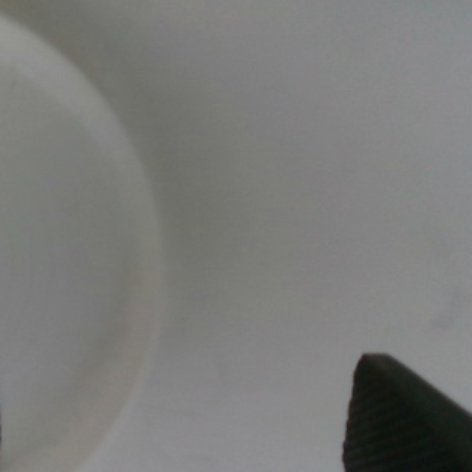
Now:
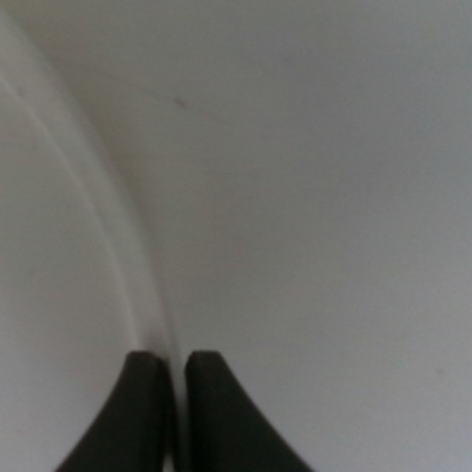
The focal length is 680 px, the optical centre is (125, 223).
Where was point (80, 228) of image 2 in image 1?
[63, 191]
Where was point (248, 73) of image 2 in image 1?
[156, 105]
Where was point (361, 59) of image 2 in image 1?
[216, 98]
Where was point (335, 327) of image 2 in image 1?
[211, 252]
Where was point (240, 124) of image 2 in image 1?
[153, 133]
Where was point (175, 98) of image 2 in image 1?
[117, 120]
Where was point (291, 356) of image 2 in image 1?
[187, 271]
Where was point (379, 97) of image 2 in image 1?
[227, 118]
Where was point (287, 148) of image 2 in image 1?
[179, 147]
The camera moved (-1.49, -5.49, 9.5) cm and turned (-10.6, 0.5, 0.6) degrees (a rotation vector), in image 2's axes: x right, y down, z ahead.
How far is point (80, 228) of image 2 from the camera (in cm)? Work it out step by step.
In image 1: (63, 191)
Lens distortion: small
Without the rotation = (63, 191) rotated by (10.6, -0.5, -0.6) degrees = (54, 63)
Shift in y = 63 − 228 = -165 px
Pixels from centre = 63 − 223 = -160 px
Depth = (focal length × move down − pixels from centre × move ahead) ÷ shift = (680 × (-5.49) − (-160) × 9.5) ÷ (-165) = (-3733.2 − (-1520)) ÷ (-165) = -2213.2 ÷ (-165) = 13.4 cm
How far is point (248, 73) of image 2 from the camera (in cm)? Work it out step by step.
In image 1: (156, 105)
Lens distortion: small
Without the rotation = (156, 105) rotated by (10.6, -0.5, -0.6) degrees = (149, -31)
Shift in y = -31 − 73 = -104 px
Pixels from centre = -31 − 223 = -254 px
Depth = (focal length × move down − pixels from centre × move ahead) ÷ shift = (680 × (-5.49) − (-254) × 9.5) ÷ (-104) = (-3733.2 − (-2413)) ÷ (-104) = -1320.2 ÷ (-104) = 12.7 cm
